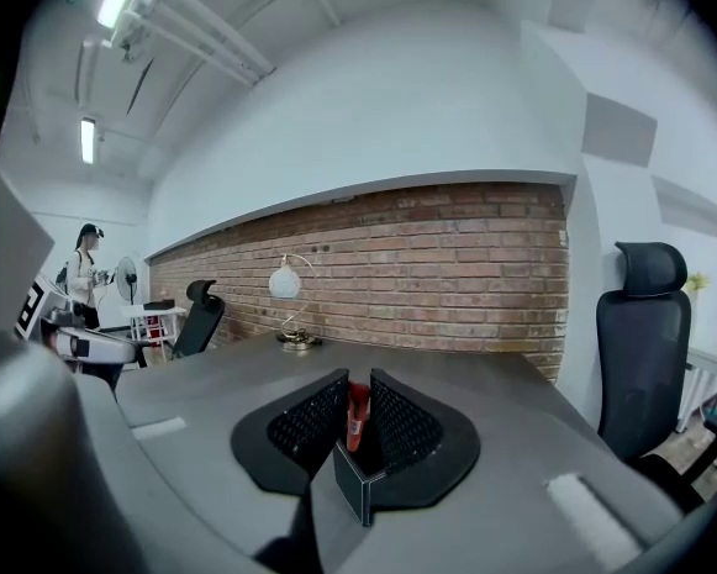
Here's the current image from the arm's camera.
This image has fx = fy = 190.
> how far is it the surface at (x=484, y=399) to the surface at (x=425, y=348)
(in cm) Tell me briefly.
My estimate is 35.2 cm.
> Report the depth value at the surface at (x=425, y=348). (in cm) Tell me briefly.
Looks like 71.5 cm.
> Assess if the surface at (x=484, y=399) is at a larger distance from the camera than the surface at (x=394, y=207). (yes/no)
No
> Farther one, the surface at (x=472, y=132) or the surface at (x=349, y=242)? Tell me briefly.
Looks like the surface at (x=349, y=242).
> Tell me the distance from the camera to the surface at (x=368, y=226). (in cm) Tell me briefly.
I'd estimate 79.4 cm.
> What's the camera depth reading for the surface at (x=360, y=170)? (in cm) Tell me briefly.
Looks like 65.3 cm.
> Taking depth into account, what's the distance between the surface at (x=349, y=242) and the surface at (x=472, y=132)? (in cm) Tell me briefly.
It comes to 66.9 cm.
